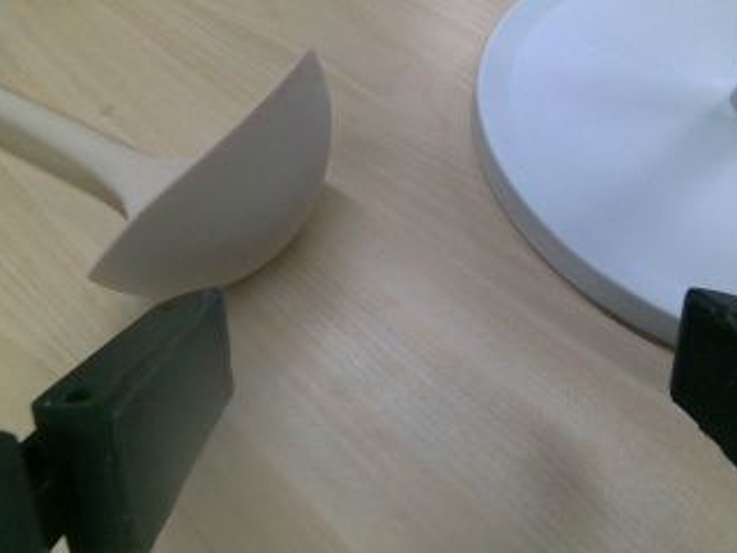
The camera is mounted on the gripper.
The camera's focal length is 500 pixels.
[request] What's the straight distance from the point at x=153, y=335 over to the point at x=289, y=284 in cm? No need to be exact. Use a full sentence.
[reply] A straight line from the point at x=153, y=335 to the point at x=289, y=284 would be 8cm long.
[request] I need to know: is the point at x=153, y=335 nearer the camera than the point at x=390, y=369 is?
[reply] yes
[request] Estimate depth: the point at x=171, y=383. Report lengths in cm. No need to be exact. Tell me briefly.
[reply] The depth of the point at x=171, y=383 is 8cm.
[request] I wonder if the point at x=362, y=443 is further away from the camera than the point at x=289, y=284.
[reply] no
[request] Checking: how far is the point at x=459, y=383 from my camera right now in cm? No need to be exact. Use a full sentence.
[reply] The distance between the camera and the point at x=459, y=383 comes out to 14cm.
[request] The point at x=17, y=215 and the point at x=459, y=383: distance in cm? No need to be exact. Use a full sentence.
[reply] The actual distance between the point at x=17, y=215 and the point at x=459, y=383 is close to 16cm.
